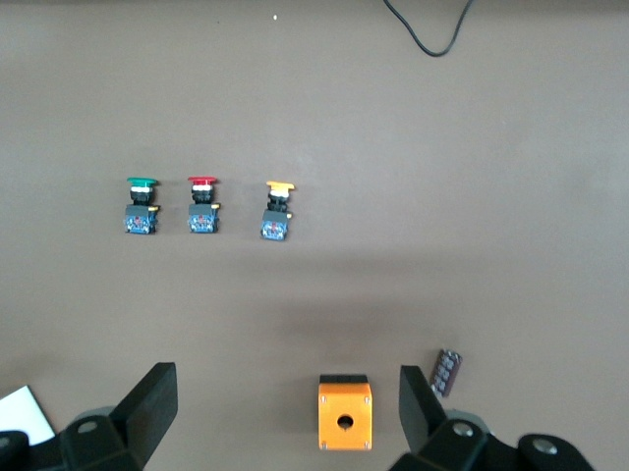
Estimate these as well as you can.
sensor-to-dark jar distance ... not in the image
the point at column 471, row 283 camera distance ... 553 mm
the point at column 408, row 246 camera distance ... 550 mm
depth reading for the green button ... 529 mm
